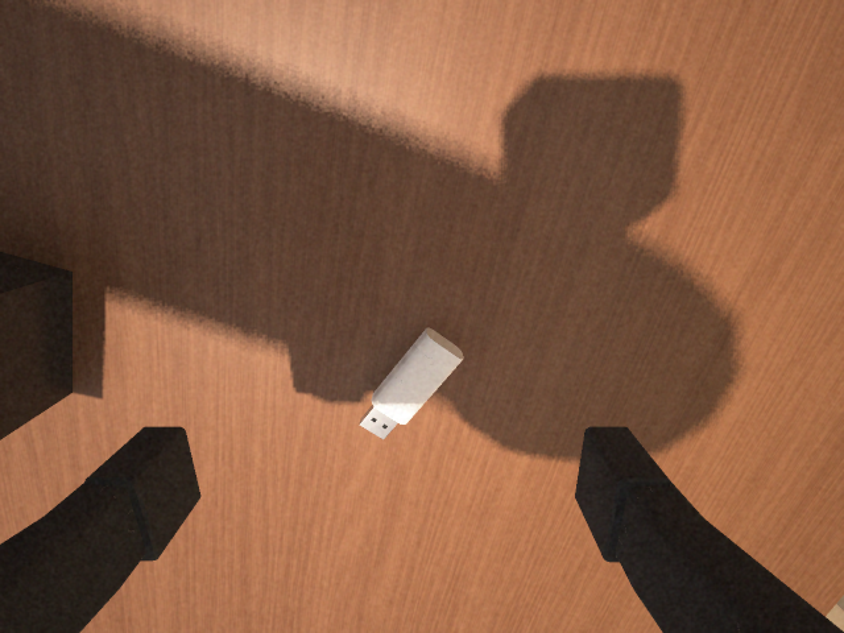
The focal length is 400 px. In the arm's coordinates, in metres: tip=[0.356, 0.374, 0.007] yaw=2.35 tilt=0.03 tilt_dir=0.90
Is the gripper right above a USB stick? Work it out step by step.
USB stick: pixel (412, 383)
Where the gripper would land: (397, 368)
Gap right in the image ≈ 0.005 m
Gap up in the image ≈ -0.005 m
Image right, in the arm's axes = (cos(yaw), sin(yaw)) = (cos(2.35), sin(2.35)) = (-0.703, 0.711)
Image up, in the arm's axes = (-sin(yaw), cos(yaw)) = (-0.711, -0.703)
Move = gap right * image right + gap up * image up = 0.005 * (-0.703, 0.711) + (-0.005) * (-0.711, -0.703) = (0.000, 0.007) m
Target = tip + move = (0.356, 0.374) + (0.000, 0.007) = (0.356, 0.381) m
Distance to move = sqrt(0.000^2 + 0.007^2) = 0.007 m
Lined up (within 0.02 m)? 0.007 < 0.02, so yes
